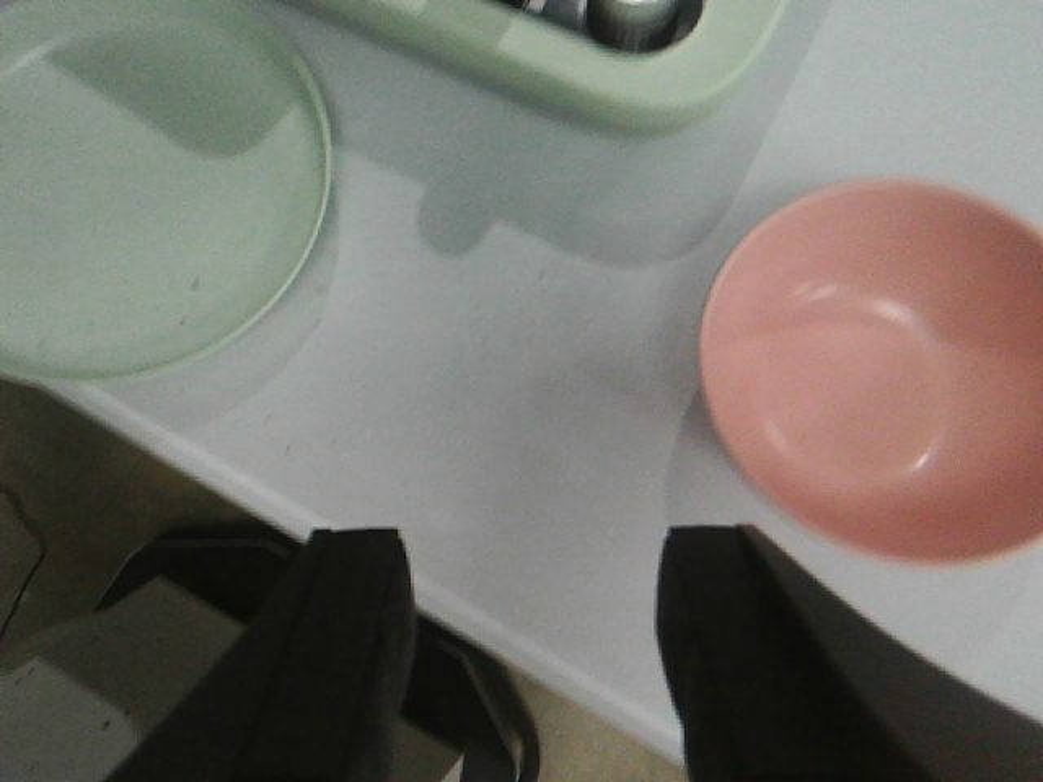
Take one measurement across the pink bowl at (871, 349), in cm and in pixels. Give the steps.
Real size ≈ 12.4 cm
Edge pixels: (871, 180), (871, 548)
Size in pixels = 548 − 180 = 368 px
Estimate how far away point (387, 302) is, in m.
0.335
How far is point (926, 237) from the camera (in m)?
0.303
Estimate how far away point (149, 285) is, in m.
0.334
